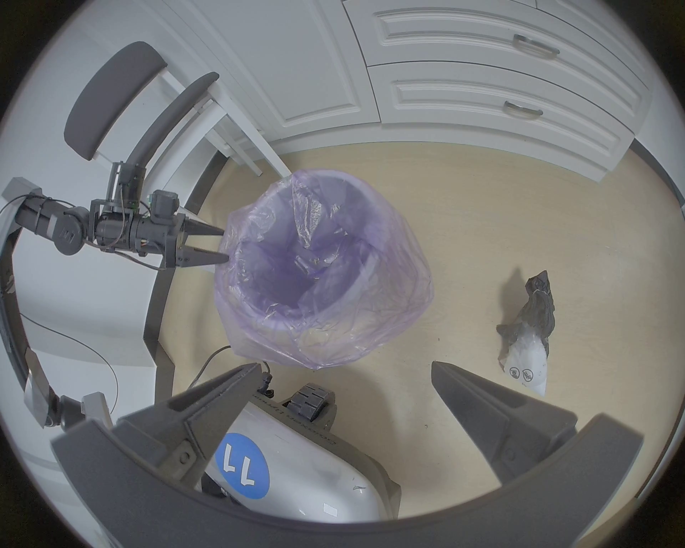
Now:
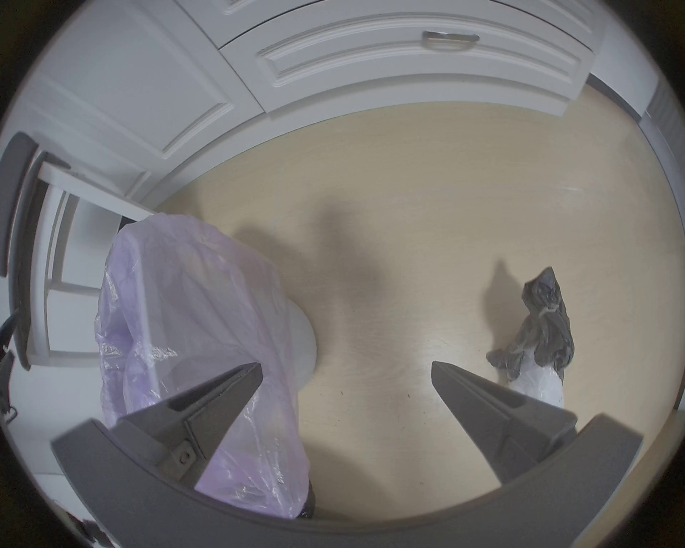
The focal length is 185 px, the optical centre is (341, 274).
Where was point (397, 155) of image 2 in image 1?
[467, 182]
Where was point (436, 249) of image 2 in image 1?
[478, 248]
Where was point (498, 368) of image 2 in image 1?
[503, 336]
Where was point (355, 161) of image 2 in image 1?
[437, 179]
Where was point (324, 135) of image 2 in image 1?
[418, 153]
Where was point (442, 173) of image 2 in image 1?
[493, 203]
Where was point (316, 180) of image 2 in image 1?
[408, 183]
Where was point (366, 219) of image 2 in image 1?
[438, 218]
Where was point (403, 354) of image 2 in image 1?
[442, 308]
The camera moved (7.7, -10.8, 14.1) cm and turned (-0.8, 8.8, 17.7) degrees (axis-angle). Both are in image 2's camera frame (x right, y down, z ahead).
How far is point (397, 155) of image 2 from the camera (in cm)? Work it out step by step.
In image 1: (467, 182)
Lens distortion: too large to triangulate
Depth ≈ 30.6 cm
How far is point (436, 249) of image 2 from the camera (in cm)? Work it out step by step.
In image 1: (478, 248)
Lens distortion: too large to triangulate
Depth ≈ 26.1 cm
